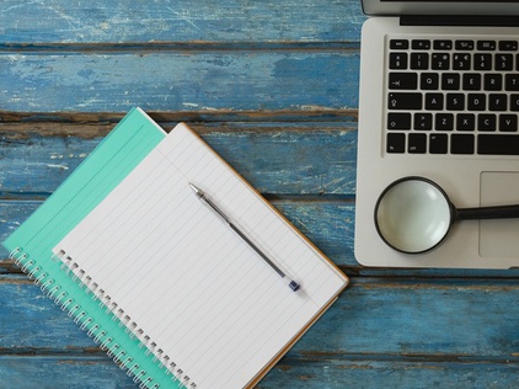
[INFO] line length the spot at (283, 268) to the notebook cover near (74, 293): 0.193 m.
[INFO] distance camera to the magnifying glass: 0.982 m.
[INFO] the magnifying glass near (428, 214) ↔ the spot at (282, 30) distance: 0.227 m.
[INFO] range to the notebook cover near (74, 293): 1.009 m.
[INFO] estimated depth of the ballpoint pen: 0.996 m.
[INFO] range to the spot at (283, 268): 0.999 m.
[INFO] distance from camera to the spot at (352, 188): 1.014 m.
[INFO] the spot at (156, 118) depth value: 1.031 m.
